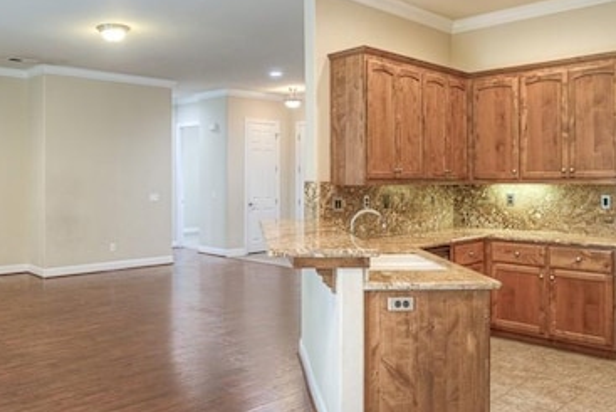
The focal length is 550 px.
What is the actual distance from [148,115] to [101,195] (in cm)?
151

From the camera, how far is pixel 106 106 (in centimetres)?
784

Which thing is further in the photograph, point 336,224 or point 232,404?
point 336,224

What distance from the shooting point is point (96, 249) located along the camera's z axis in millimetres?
7807

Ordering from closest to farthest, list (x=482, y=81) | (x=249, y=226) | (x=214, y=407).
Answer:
(x=214, y=407) < (x=482, y=81) < (x=249, y=226)

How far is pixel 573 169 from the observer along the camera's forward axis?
16.4 feet

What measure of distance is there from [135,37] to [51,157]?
2469mm

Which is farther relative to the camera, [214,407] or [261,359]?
[261,359]

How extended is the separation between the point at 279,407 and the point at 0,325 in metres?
3.12

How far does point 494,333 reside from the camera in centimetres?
522

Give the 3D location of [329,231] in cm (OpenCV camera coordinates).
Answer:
(13, 16, 372)

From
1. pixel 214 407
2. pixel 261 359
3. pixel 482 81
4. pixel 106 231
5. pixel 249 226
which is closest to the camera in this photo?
pixel 214 407

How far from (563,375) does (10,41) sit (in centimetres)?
621

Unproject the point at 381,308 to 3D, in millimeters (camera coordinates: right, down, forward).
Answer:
(352, 509, 2839)

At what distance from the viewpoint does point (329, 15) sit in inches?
172

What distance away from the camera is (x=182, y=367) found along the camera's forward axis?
405 cm

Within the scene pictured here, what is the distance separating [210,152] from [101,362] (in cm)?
623

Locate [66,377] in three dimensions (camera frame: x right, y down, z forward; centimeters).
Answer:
(-173, 123, 373)

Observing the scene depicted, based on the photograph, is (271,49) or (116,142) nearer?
(271,49)

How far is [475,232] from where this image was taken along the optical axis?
534 centimetres

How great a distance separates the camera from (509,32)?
5.54 metres

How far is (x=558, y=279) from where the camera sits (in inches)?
189

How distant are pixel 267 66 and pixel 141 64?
69.9 inches
